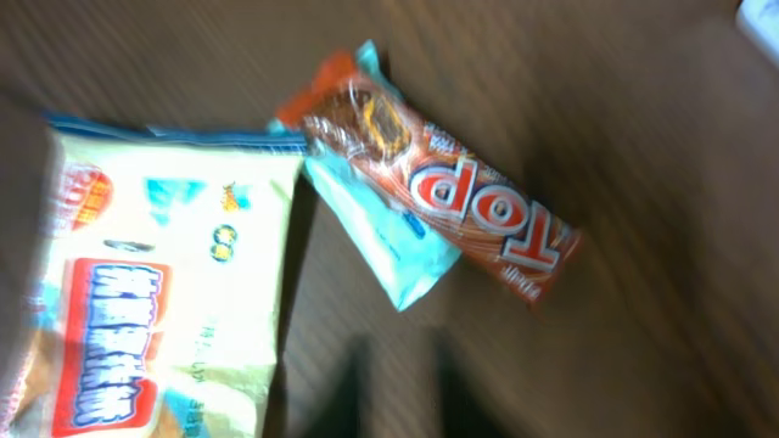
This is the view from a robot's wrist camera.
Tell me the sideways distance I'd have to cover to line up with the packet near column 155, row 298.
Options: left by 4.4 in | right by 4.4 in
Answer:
left by 4.4 in
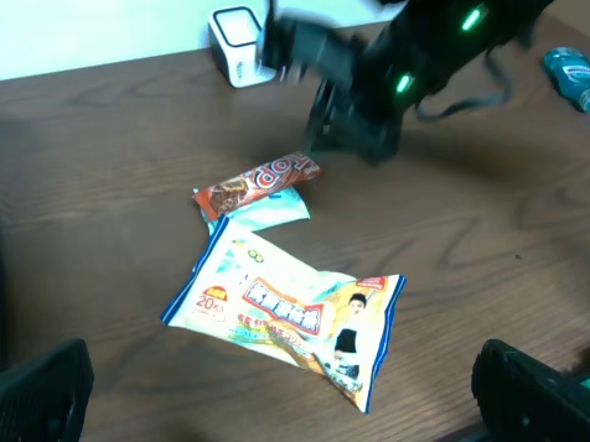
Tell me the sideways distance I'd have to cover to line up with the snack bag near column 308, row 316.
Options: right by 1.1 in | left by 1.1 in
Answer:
right by 1.1 in
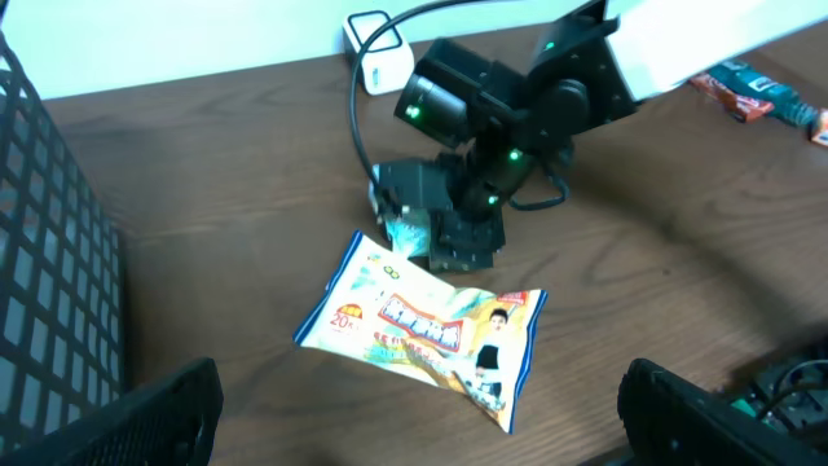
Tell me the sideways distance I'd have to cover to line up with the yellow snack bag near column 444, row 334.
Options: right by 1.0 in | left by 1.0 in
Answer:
right by 1.0 in
